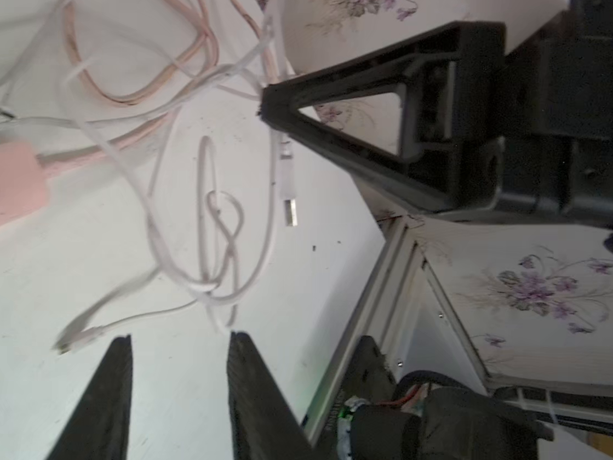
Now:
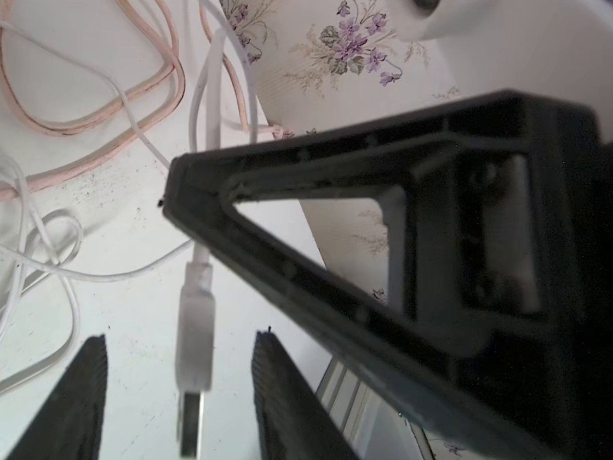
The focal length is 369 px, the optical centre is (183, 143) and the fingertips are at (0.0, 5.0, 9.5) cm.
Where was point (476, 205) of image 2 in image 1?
[434, 90]
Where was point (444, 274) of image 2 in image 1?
[411, 128]
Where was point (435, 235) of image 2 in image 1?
[412, 109]
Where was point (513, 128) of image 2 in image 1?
[454, 45]
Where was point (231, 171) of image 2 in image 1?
[295, 91]
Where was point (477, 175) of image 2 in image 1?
[432, 74]
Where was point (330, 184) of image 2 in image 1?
[356, 89]
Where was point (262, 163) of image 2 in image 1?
[313, 84]
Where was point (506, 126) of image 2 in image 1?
[450, 44]
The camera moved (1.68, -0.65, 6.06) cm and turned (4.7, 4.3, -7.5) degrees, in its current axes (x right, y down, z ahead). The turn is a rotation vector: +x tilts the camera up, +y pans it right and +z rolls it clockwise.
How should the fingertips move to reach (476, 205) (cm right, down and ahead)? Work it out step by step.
In image 1: (434, 90)
Lens distortion: small
Corrected for the turn = (434, 90) rotated by (-4.7, -4.3, 7.5) degrees = (397, 152)
Disparity in x = 397 - 476 = -79 px
Pixels from centre = 397 - 183 = 214 px
Depth = (focal length · move right - pixels from centre · move ahead) / disparity = (369 · 1.68 - 214 · 6.06) / (-79) = (619.92 - 1296.84) / (-79) = -676.92 / (-79) = 8.6 cm
Right of the camera = (x - centre x) · depth / focal length = (476 - 183) · 8.6 / 369 = 6.8 cm
Down from the camera = (y - centre y) · depth / focal length = (205 - 143) · 8.6 / 369 = 1.4 cm
Offset = (right, down, depth) - fingertips = (6.8, 1.4, 8.6) - (0.0, 5.0, 9.5) = (6.8, -3.6, -0.9) cm
Is that point where the fingertips would close? no
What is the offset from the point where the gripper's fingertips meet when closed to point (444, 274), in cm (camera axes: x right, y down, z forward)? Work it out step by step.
In image 1: (411, 128)
Lens distortion: small, but non-square pixels can throw off triangulation
Estimated depth ≈ 7.8 cm
Right of the camera ≈ 5.5 cm
Down from the camera ≈ 2.6 cm
Offset = (right, down, depth) - fingertips = (5.5, 2.6, 7.8) - (0.0, 5.0, 9.5) = (5.5, -2.4, -1.7) cm
Is that point where the fingertips would close? no
